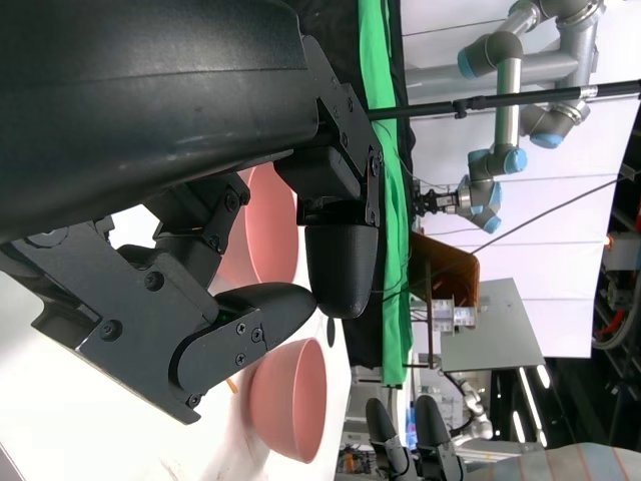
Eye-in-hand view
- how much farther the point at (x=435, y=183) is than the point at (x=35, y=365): 1.90 meters
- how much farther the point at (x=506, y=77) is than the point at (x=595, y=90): 0.52 meters
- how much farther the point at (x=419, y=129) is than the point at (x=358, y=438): 0.55 meters
